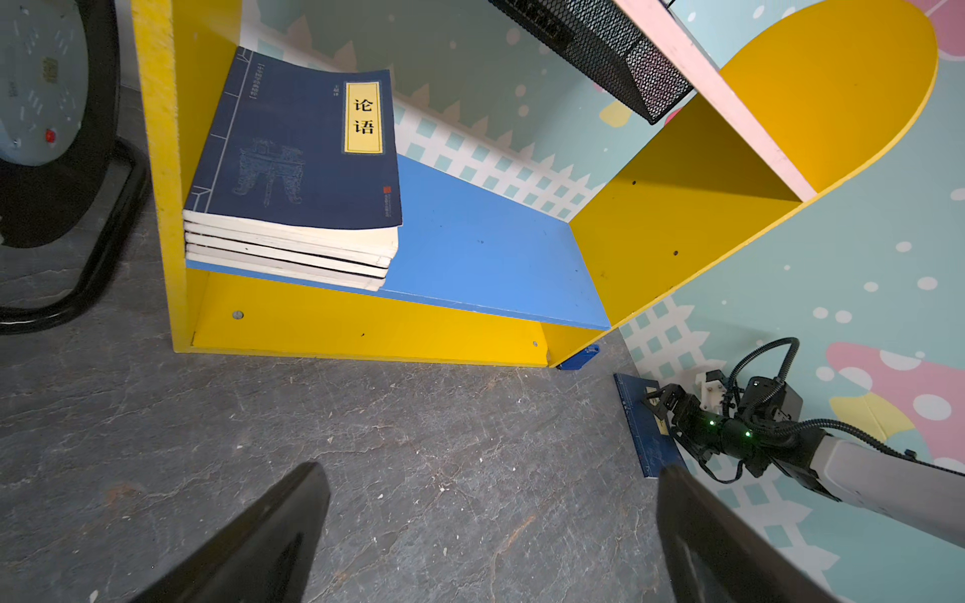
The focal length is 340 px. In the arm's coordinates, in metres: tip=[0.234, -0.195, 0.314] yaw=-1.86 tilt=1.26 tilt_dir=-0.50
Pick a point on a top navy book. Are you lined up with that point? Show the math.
Top navy book: at (296, 164)
Where the gripper would land if it went straight down: (287, 569)
Offset right in the picture ≈ -0.106 m (as if seen from straight overhead; perspective puts the point's pixel right of the landing spot)
Offset up in the picture ≈ 0.208 m
Picture right, in the arm's axes = (cos(yaw), sin(yaw)) = (cos(-1.86), sin(-1.86)) = (-0.285, -0.958)
Picture up, in the arm's axes = (-sin(yaw), cos(yaw)) = (0.958, -0.285)
Move = offset right × picture right + offset up × picture up = -0.106 × (-0.285, -0.958) + 0.208 × (0.958, -0.285) = (0.229, 0.042) m
Goal = tip + move = (0.234, -0.195) + (0.229, 0.042) = (0.463, -0.153) m
Length of the move = √(0.229² + 0.042²) = 0.233 m
Lined up (within 0.02 m)? 0.233 ≥ 0.02, so no
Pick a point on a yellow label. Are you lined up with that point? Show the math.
Yellow label: at (363, 95)
Where the gripper would land if it went straight down: (287, 569)
Offset right in the picture ≈ -0.088 m (as if seen from straight overhead; perspective puts the point's pixel right of the landing spot)
Offset up in the picture ≈ 0.311 m
Picture right, in the arm's axes = (cos(yaw), sin(yaw)) = (cos(-1.86), sin(-1.86)) = (-0.285, -0.958)
Picture up, in the arm's axes = (-sin(yaw), cos(yaw)) = (0.958, -0.285)
Move = offset right × picture right + offset up × picture up = -0.088 × (-0.285, -0.958) + 0.311 × (0.958, -0.285) = (0.323, -0.004) m
Goal = tip + move = (0.234, -0.195) + (0.323, -0.004) = (0.557, -0.199) m
Length of the move = √(0.323² + (-0.004)²) = 0.323 m
Lined up (within 0.02 m)? 0.323 ≥ 0.02, so no
